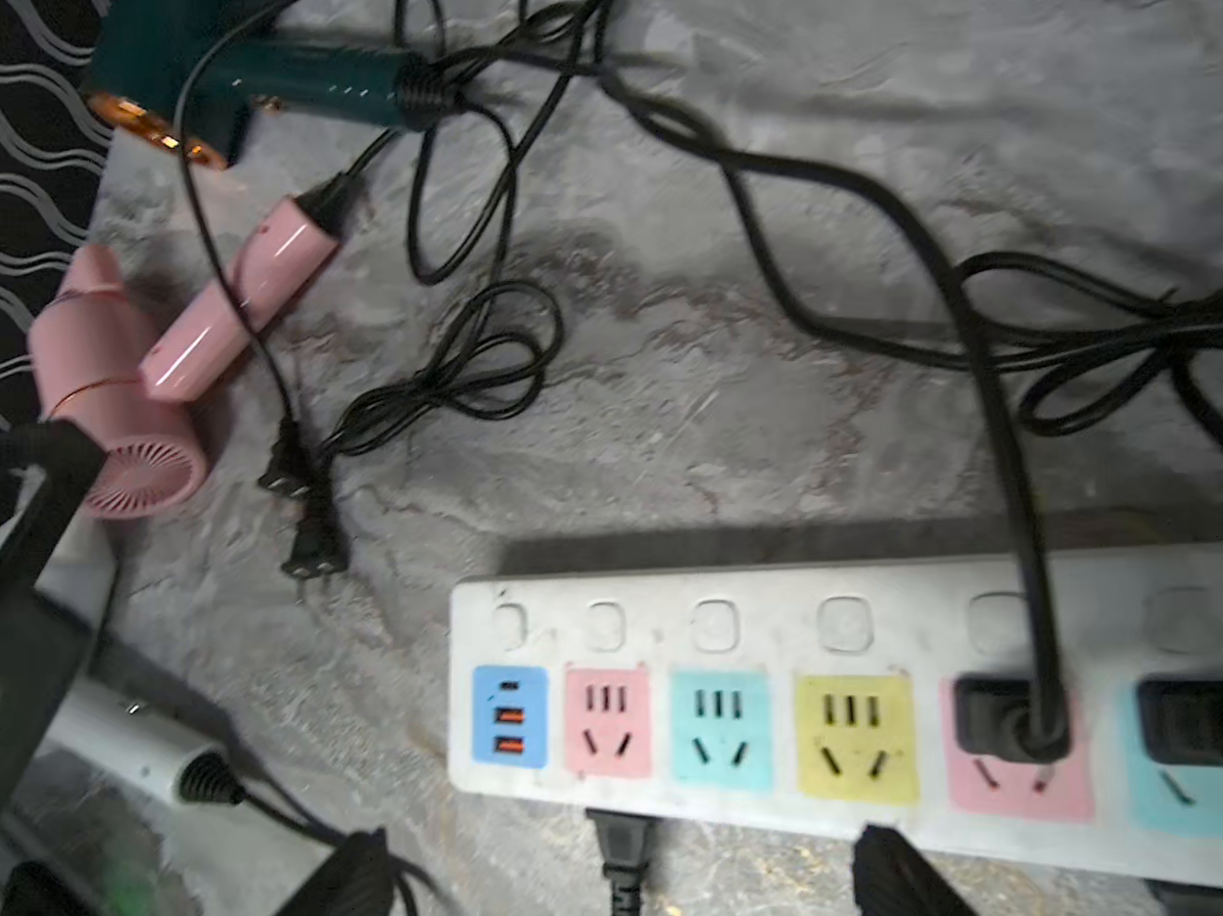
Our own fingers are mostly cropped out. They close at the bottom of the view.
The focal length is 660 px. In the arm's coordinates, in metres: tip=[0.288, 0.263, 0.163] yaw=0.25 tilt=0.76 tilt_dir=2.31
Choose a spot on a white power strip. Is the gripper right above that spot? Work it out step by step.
White power strip: at (698, 694)
Going straight down, the gripper lands at: (790, 745)
Offset right in the image ≈ -0.030 m
Offset up in the image ≈ 0.014 m
Image right, in the arm's axes = (cos(yaw), sin(yaw)) = (cos(0.25), sin(0.25)) = (0.969, 0.247)
Image up, in the arm's axes = (-sin(yaw), cos(yaw)) = (-0.247, 0.969)
Move = offset right · image right + offset up · image up = -0.030 · (0.969, 0.247) + 0.014 · (-0.247, 0.969) = (-0.033, 0.006) m
New position = tip + move = (0.288, 0.263) + (-0.033, 0.006) = (0.255, 0.269) m
Distance to move = √((-0.033)² + 0.006²) = 0.034 m
Lined up (within 0.02 m)? 0.034 ≥ 0.02, so no
